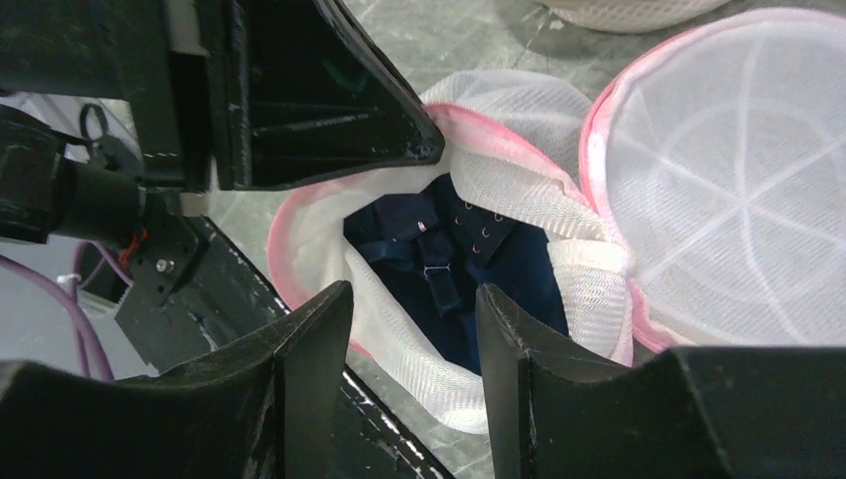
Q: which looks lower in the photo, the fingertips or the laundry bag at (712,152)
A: The fingertips are lower in the photo.
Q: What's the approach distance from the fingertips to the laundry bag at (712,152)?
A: Approximately 0.075 m.
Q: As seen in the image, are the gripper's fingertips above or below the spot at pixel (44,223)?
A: The gripper's fingertips appear below the spot at pixel (44,223) in the image.
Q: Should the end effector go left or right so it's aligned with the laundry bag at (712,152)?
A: My answer: right.
